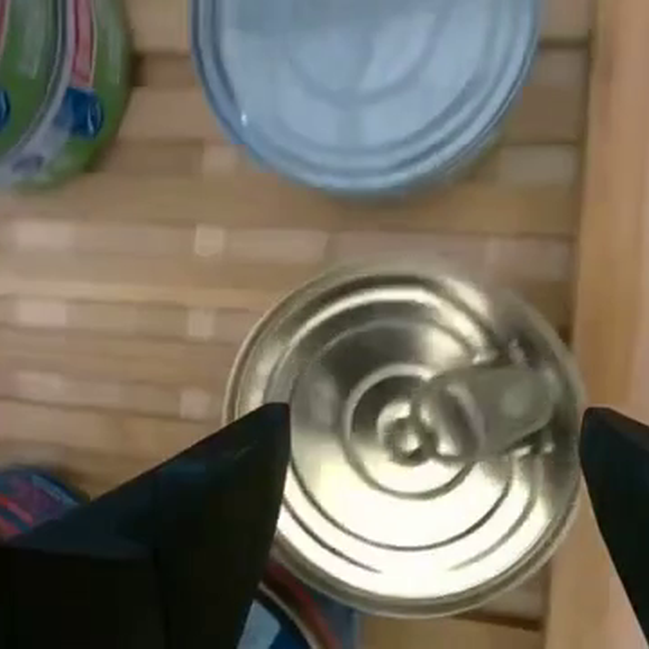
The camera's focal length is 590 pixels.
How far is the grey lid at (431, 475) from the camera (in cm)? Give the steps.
Physical size ≈ 7.5 cm
Endpoints: (354, 270), (479, 602)
Apparent size = √((479 − 354)² + (602 − 270)²) = 355 px
Distance from the camera = focal length × physical size ÷ apparent size = 590 × 7.5 ÷ 355 = 12.5 cm
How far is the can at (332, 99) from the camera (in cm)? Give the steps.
Physical size ≈ 7.0 cm
Endpoints: (208, 99), (514, 99)
Apparent size = 514 − 208 = 306 px
Distance from the camera = focal length × physical size ÷ apparent size = 590 × 7.0 ÷ 306 = 13.5 cm
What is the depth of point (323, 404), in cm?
12.8
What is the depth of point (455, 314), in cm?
12.4
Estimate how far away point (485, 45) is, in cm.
12.3
